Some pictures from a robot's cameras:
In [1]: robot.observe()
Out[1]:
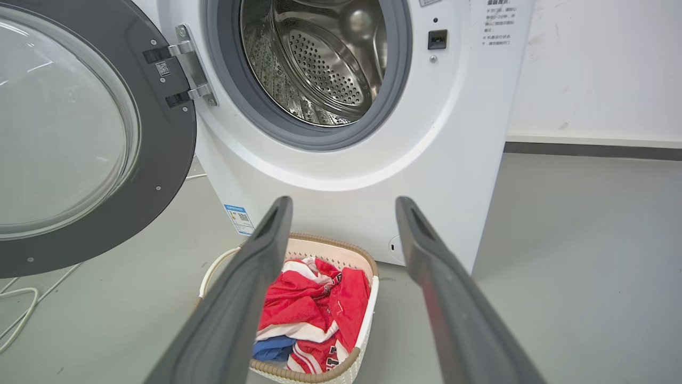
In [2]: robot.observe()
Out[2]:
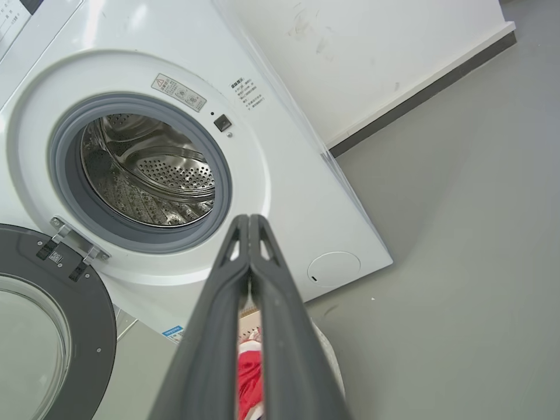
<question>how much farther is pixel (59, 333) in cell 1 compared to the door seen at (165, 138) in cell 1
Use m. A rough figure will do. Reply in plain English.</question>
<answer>Just about 0.16 m.</answer>
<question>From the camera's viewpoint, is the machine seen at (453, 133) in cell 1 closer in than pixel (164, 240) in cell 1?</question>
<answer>Yes.</answer>
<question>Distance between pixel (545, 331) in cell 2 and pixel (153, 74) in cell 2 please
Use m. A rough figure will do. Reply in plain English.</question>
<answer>Around 0.69 m, point to point.</answer>
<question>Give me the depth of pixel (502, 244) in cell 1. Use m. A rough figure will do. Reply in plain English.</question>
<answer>Around 0.64 m.</answer>
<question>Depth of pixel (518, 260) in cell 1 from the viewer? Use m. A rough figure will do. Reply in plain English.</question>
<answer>Depth: 0.59 m.</answer>
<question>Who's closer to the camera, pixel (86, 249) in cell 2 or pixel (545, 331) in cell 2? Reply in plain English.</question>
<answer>Going with pixel (545, 331) in cell 2.</answer>
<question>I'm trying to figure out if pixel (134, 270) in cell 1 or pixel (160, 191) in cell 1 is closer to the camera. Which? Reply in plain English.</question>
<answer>Pixel (160, 191) in cell 1 is nearer the lens.</answer>
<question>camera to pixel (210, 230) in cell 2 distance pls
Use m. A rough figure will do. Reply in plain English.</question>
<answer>It's roughly 0.58 m from the lens.</answer>
